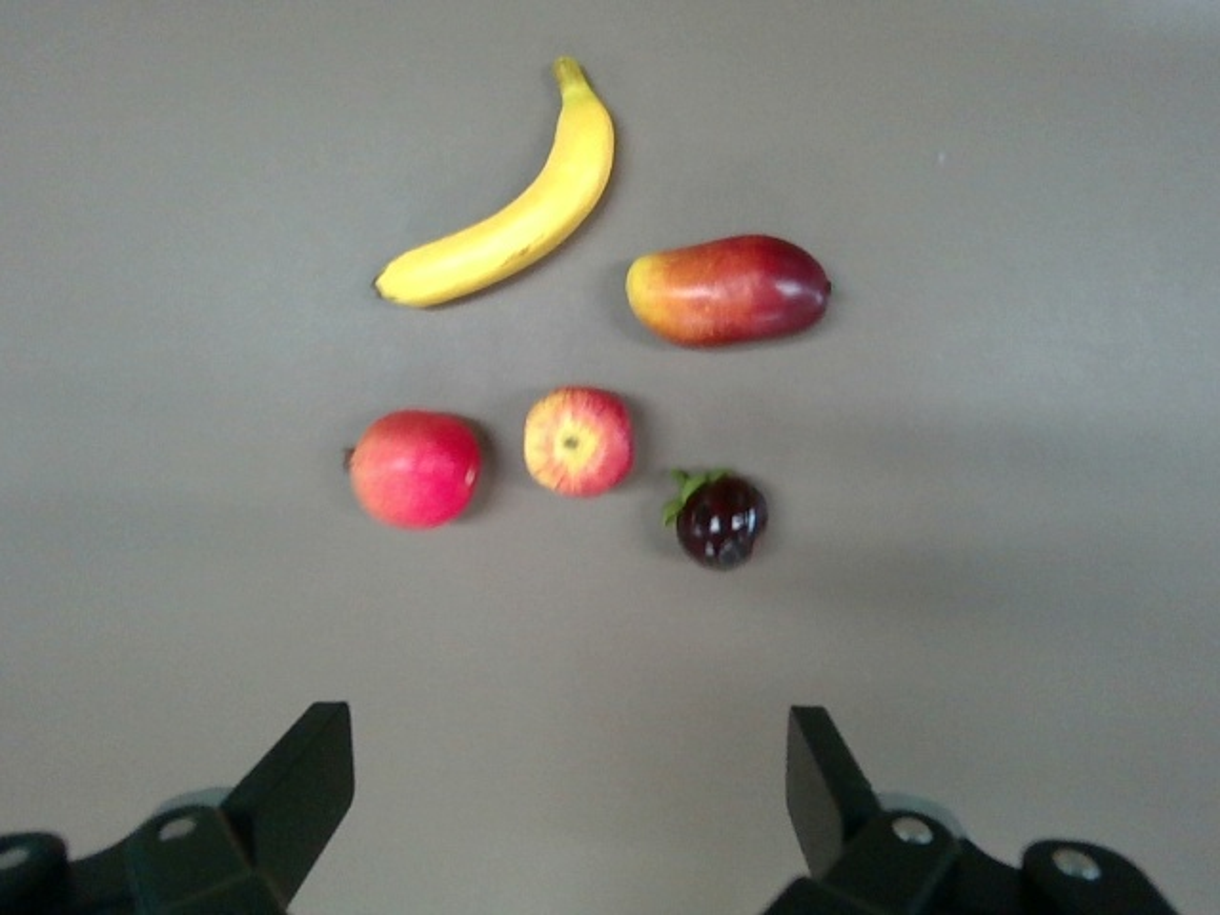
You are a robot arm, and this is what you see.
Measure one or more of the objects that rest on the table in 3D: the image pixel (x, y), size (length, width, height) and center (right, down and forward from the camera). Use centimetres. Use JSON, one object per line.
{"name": "red apple", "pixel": [414, 467], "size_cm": [7.5, 7.0, 6.9], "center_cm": [-11.9, 0.5, 47.9]}
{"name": "yellow banana", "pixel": [574, 176], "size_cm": [18.5, 7.7, 3.7], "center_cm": [-6.0, -15.6, 47.0]}

